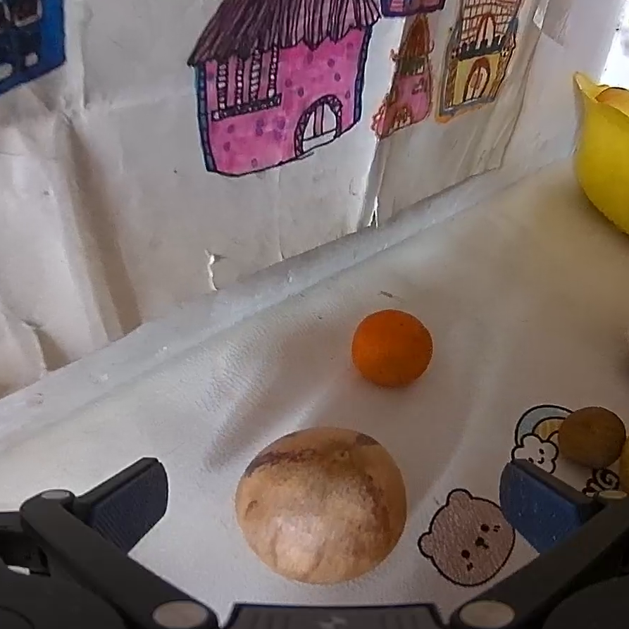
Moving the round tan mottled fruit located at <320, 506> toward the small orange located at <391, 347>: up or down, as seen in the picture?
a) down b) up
b
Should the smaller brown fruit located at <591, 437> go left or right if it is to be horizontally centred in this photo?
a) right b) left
b
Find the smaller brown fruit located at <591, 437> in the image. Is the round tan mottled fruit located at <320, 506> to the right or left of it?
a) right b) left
b
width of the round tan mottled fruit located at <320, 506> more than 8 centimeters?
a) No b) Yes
a
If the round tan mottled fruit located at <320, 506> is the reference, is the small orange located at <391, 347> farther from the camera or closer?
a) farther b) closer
a
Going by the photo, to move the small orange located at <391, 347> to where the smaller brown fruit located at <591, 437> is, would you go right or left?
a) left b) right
b
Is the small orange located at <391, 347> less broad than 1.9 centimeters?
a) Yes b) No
b
